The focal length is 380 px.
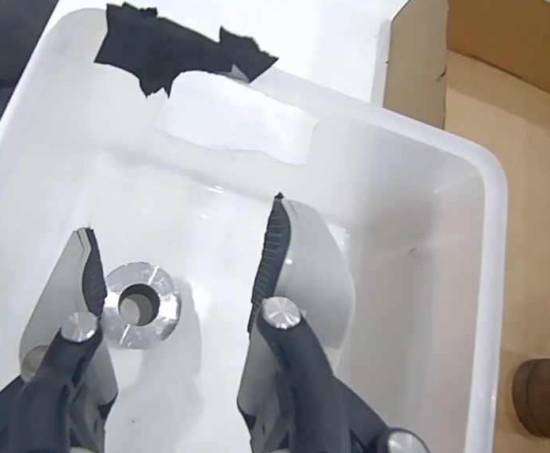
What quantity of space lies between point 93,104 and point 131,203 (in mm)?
62

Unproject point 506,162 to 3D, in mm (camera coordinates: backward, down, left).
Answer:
(-329, -50, -180)

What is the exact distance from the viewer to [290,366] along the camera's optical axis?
0.261ft

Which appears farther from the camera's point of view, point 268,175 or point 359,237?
point 359,237

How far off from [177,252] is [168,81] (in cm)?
10.1

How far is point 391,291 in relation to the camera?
21.3 cm

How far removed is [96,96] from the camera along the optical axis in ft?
0.573

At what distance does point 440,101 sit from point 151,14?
0.168 meters

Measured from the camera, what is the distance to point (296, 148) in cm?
19.4

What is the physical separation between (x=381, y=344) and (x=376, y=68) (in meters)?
0.213

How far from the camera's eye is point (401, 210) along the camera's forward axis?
0.731 feet

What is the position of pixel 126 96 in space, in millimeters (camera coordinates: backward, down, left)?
(-173, -63, 72)

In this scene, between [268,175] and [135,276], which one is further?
[268,175]

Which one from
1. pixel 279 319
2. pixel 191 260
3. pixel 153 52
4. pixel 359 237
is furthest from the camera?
pixel 359 237

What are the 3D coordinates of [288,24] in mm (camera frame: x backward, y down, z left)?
(-296, -156, -10)

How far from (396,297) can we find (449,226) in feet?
0.146

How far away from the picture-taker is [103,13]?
0.134 metres

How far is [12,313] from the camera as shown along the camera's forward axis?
17.5cm

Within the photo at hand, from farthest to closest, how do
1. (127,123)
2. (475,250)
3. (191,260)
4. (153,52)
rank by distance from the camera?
(191,260)
(127,123)
(475,250)
(153,52)

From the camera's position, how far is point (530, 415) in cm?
26.3

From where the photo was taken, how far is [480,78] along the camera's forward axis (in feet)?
1.129

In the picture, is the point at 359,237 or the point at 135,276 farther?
the point at 359,237

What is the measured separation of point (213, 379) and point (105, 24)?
0.184 metres
